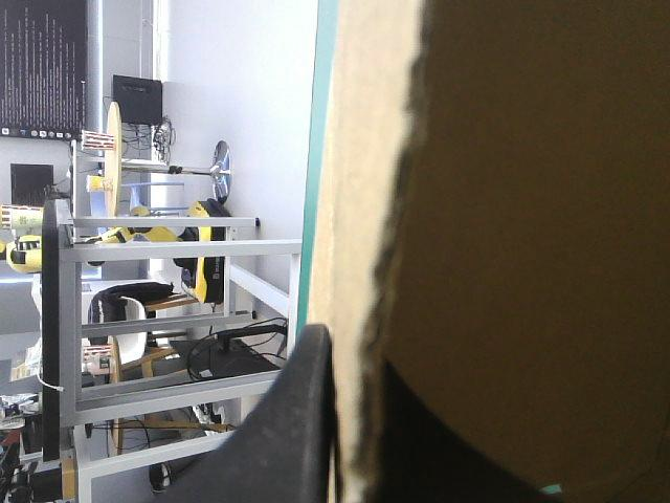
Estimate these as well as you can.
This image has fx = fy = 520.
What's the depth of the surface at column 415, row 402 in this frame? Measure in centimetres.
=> 8.2
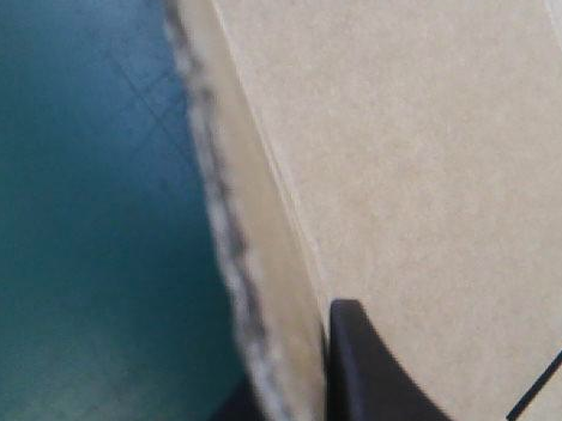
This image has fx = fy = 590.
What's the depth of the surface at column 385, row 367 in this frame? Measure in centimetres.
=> 8.9
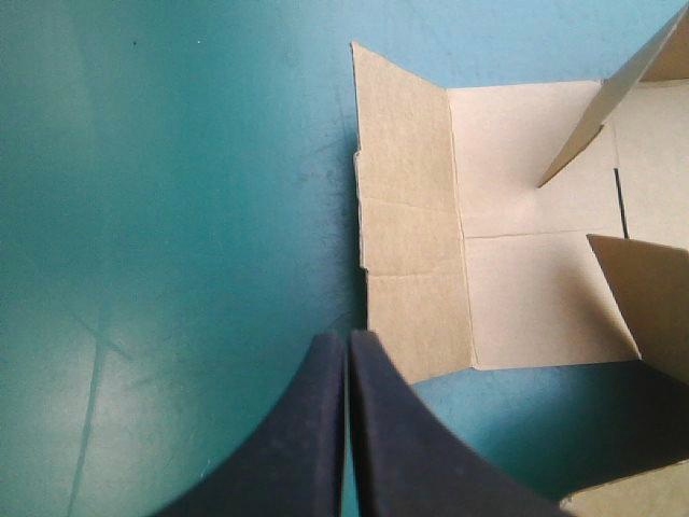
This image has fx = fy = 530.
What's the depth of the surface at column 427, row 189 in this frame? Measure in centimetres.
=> 29.1
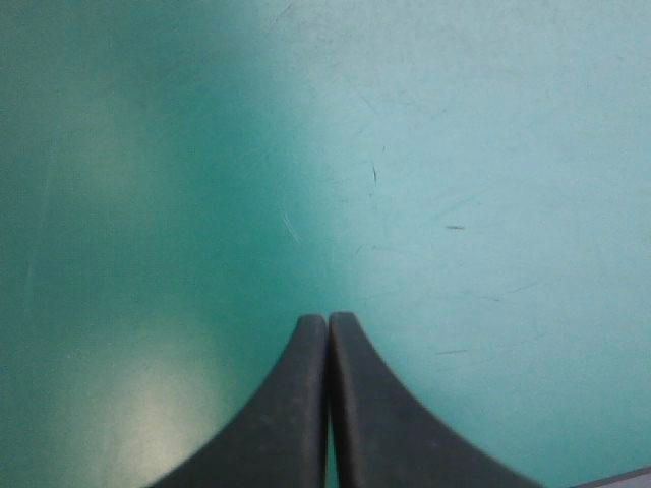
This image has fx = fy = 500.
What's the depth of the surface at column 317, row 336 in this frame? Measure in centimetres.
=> 10.2
